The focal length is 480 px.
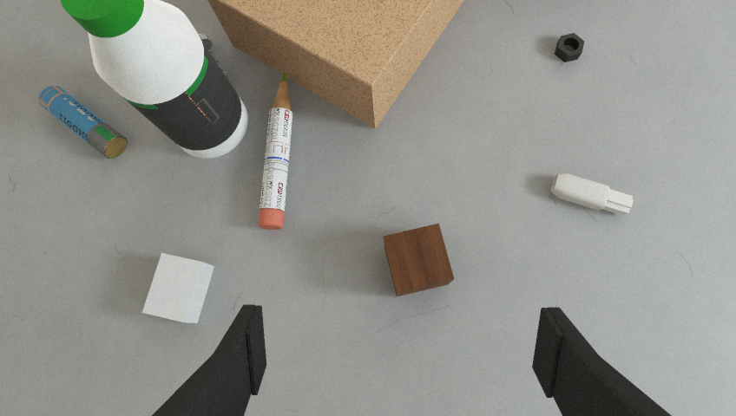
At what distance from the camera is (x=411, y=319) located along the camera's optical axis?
294 millimetres

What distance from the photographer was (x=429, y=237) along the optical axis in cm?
27.3

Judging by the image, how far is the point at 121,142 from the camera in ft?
1.065

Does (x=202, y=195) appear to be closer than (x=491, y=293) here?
No

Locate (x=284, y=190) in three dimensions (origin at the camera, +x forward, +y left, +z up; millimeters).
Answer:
(308, 54, 11)

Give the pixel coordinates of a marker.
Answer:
[276,160]

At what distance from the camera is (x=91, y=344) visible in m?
0.300

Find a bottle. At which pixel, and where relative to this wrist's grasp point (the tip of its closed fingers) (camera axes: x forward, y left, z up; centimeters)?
[163,72], offset (8.1, 11.0, 10.7)

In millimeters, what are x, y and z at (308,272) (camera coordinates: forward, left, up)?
(304, 38, -41)

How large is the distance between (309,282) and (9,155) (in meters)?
0.233

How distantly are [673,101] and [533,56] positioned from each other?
3.79 inches

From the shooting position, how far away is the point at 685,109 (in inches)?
12.55

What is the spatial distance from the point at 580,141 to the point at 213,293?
0.258m

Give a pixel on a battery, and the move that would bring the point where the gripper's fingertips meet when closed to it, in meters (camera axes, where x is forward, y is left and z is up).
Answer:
(82, 121), offset (0.166, 0.200, 0.099)

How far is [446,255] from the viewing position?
269 millimetres

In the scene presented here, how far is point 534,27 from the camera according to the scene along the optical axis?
0.340 m

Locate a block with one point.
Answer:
(417,260)

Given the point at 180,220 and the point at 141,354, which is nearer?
the point at 141,354

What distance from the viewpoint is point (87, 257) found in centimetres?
31.4

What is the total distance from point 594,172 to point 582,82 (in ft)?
0.211

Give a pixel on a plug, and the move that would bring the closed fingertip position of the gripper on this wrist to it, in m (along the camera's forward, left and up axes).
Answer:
(590, 194), offset (0.142, -0.127, 0.049)

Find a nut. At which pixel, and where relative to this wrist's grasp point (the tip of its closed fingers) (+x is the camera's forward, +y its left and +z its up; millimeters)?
(571, 42), offset (178, -130, 156)

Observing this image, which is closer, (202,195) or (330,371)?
(330,371)
